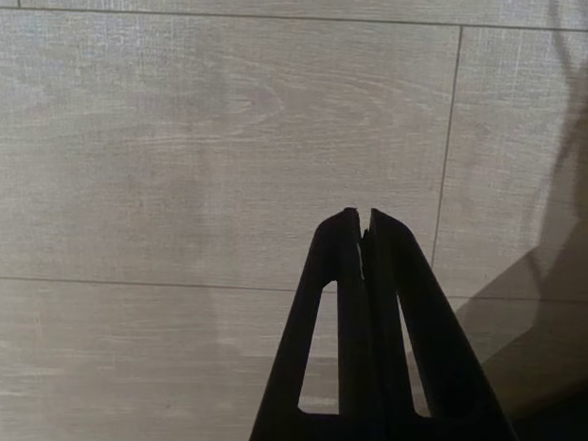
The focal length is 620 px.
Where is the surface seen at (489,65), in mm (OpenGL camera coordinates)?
(129, 102, -410)

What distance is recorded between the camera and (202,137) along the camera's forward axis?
17.14 inches

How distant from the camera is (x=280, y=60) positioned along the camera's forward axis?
415 millimetres

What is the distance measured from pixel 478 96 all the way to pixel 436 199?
0.251ft

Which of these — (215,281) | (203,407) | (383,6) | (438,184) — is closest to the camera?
(383,6)

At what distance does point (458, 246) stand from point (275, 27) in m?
0.203

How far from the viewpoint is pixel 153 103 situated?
429mm

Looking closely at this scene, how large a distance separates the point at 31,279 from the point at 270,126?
0.223 metres

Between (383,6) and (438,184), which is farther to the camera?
(438,184)

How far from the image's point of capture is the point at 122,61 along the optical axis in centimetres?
42.0

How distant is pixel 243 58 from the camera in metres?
0.416

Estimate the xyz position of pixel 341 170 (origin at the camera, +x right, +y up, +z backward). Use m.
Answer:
(0.034, 0.035, -0.439)

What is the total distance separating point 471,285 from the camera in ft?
1.527

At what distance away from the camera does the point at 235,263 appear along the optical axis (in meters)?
0.467

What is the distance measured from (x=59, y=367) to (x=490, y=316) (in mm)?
352

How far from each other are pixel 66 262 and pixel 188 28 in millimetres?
199

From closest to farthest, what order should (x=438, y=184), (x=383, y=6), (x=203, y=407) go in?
(x=383, y=6), (x=438, y=184), (x=203, y=407)

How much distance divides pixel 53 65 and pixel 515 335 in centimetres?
39.3

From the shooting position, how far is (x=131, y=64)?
16.58 inches

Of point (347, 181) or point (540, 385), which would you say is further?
point (540, 385)

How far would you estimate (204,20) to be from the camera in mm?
409

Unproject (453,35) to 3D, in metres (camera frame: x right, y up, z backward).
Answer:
(0.104, 0.120, -0.405)
